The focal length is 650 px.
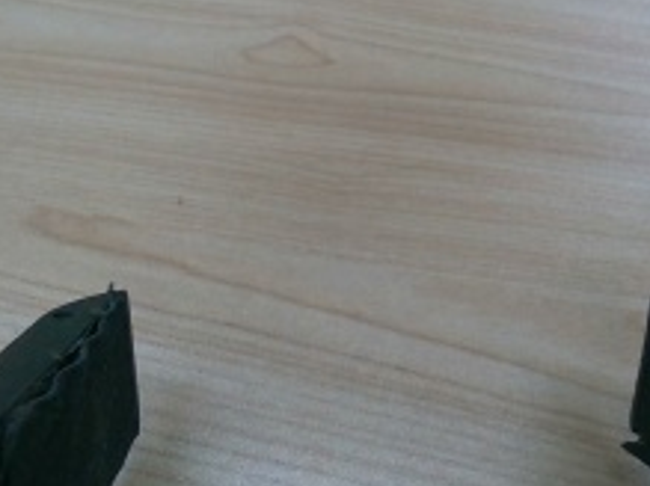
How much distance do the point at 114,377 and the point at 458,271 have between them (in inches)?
2.67

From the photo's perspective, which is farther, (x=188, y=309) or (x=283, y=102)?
(x=283, y=102)

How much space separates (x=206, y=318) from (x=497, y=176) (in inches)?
2.65

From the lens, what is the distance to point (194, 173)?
0.448 feet

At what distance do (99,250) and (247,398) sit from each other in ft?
0.140

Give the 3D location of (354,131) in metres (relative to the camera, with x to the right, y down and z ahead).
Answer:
(0.007, -0.024, 0.144)

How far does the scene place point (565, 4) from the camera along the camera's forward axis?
0.169m

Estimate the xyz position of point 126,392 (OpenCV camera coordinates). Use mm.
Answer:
(-32, 24, 103)

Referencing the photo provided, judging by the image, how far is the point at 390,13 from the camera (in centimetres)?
16.6

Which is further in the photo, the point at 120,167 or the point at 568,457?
the point at 120,167

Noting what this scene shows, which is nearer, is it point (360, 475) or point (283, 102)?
point (360, 475)

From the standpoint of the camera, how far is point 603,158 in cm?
14.0

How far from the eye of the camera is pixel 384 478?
0.336ft

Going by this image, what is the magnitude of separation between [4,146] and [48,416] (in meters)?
0.092

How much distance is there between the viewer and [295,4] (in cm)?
16.7

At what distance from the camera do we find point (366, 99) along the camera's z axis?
5.86 inches

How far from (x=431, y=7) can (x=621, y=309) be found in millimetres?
91

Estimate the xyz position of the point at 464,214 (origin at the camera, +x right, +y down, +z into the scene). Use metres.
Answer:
(0.028, -0.006, 0.132)

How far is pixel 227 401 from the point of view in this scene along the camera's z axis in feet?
0.358

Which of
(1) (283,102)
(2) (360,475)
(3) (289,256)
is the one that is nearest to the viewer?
(2) (360,475)

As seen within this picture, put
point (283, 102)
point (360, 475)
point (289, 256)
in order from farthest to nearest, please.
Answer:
point (283, 102) > point (289, 256) > point (360, 475)

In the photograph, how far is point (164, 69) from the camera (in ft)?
0.504

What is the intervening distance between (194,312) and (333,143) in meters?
0.049
